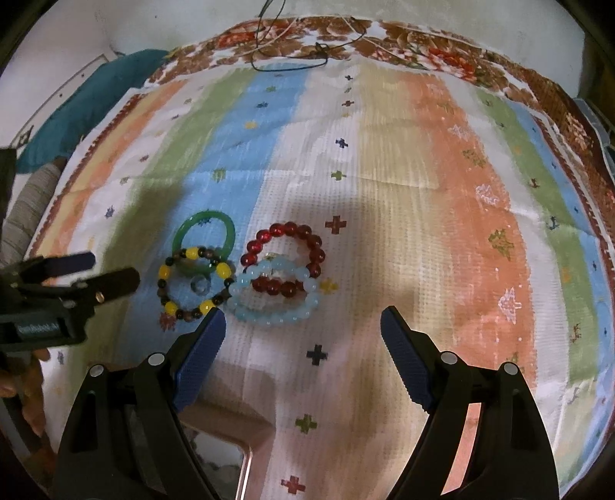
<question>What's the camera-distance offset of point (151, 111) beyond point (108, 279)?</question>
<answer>30.1 cm</answer>
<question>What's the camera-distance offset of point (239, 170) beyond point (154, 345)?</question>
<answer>8.6 cm</answer>
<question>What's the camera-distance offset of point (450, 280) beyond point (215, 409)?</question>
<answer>3.7 cm</answer>
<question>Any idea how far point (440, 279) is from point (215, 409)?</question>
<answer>21.8 cm</answer>
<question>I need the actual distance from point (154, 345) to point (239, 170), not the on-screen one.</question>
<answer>21.4 cm</answer>
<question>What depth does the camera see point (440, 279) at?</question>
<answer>18.6 cm</answer>
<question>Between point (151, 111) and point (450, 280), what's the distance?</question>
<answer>66.1 cm</answer>
